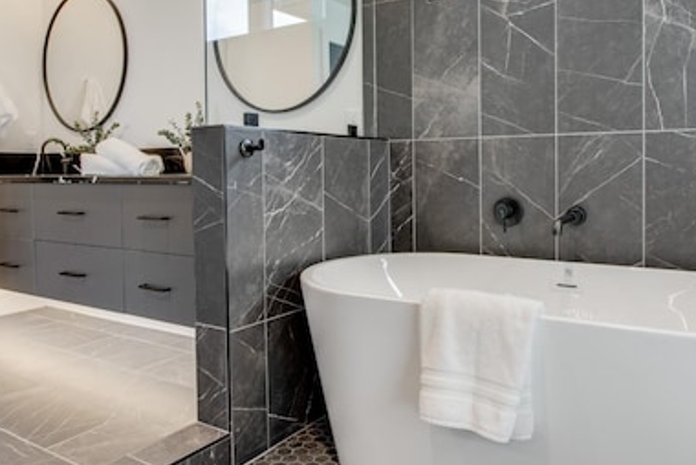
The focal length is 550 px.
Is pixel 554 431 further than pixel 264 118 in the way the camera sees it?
No

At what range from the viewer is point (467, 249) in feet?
7.56

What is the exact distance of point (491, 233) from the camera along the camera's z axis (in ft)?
7.34

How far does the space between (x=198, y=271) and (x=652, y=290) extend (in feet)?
4.99

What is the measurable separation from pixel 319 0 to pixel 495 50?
0.95 metres

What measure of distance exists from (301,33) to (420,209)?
1.04 metres

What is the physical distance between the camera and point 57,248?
2.94m

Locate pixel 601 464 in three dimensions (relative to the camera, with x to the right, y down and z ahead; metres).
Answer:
(0.58, 0.52, 1.27)

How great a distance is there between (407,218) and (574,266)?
77cm

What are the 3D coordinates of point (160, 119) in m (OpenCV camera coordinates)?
(-1.06, -0.65, 3.22)

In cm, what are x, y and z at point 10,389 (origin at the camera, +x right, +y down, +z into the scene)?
(-140, 64, 253)

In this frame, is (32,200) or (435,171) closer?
(435,171)

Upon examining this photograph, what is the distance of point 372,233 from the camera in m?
2.41

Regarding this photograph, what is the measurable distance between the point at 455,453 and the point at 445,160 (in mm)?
1220

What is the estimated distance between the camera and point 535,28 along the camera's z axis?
2025 millimetres

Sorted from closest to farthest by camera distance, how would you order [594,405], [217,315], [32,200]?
[594,405] → [217,315] → [32,200]

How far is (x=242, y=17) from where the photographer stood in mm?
2684

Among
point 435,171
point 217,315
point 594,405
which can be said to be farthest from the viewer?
point 435,171

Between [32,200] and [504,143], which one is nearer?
[504,143]

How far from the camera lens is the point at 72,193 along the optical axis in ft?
9.40

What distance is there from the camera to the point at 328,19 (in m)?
2.59

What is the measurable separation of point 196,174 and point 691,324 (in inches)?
65.5

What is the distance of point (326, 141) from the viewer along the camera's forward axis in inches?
84.6
